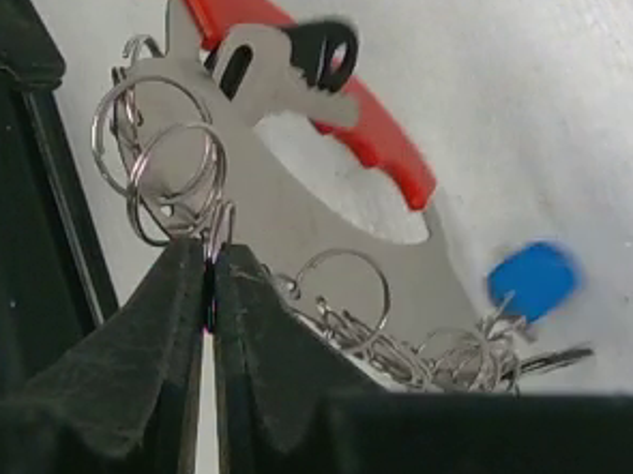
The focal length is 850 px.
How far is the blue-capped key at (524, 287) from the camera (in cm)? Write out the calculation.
Actual span ≈ 3.0 cm
Opposite edges: (500, 306), (567, 255)
Span in pixels = √((567 − 500)² + (306 − 255)²) = 84 px
Distance = focal length × actual span / span in pixels = 850 × 3.0 / 84 = 30.4 cm
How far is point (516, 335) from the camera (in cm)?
31.7
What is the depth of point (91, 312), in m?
0.41
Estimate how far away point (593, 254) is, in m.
0.31
